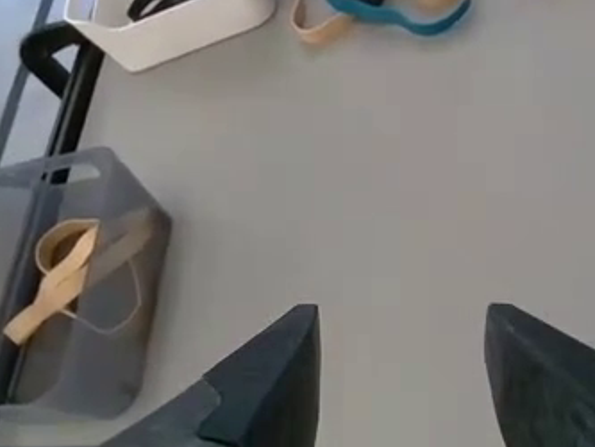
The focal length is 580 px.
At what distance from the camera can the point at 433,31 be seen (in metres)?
0.47

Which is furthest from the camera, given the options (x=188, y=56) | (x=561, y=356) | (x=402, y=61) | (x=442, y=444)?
(x=188, y=56)

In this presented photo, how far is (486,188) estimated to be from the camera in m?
0.39

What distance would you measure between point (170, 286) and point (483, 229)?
0.24 meters

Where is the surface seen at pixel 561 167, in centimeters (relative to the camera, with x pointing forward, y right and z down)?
(37.4, 17.8, -3.8)

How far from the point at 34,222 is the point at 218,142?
17.0cm

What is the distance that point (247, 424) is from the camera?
0.208 ft

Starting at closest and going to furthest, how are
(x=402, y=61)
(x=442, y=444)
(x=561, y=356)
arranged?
(x=561, y=356)
(x=442, y=444)
(x=402, y=61)

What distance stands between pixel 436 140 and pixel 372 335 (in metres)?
0.15

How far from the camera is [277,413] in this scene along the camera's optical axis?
7.3 centimetres

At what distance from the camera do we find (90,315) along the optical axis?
1.297 ft

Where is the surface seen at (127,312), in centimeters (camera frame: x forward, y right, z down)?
(42.9, -12.1, 6.4)

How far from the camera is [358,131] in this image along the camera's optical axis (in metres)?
0.46

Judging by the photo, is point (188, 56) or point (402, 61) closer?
point (402, 61)

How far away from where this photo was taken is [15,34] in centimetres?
261.3

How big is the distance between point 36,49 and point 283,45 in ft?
0.99

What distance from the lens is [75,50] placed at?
0.69 meters

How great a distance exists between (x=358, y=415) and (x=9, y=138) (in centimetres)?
222.5

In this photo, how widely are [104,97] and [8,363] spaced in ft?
0.94

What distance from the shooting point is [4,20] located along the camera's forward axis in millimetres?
2720

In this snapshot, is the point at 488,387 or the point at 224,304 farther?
the point at 224,304

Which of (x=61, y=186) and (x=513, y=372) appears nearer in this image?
(x=513, y=372)

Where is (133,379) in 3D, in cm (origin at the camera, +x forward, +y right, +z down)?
(42.5, -11.7, 11.3)
